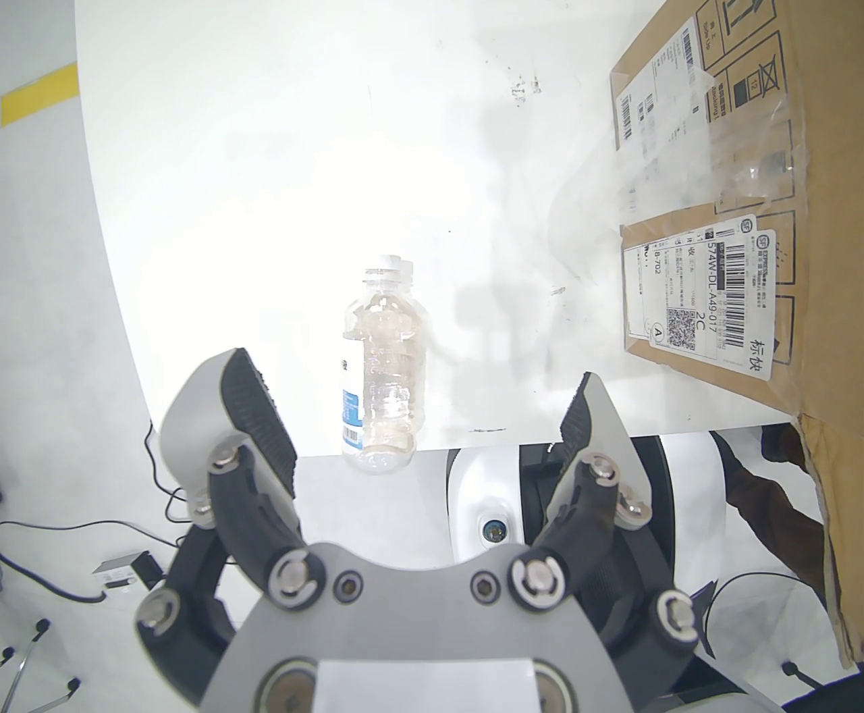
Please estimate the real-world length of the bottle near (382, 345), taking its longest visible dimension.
About 7.4 inches.
